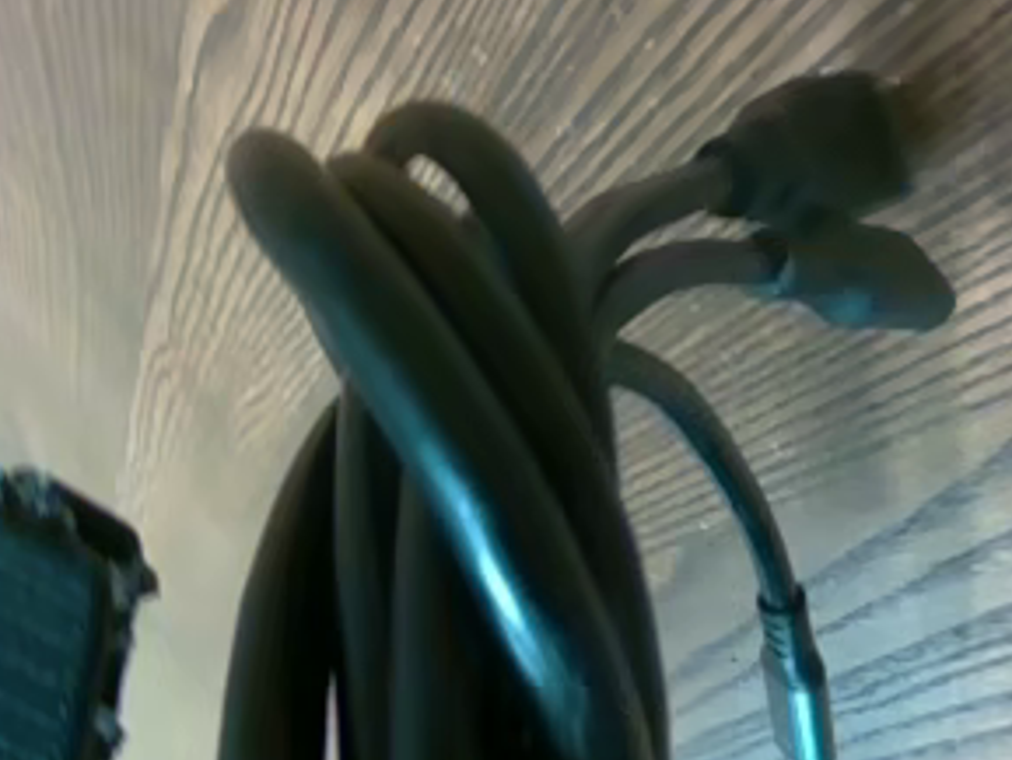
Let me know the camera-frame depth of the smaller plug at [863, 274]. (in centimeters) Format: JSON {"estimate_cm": 15.2}
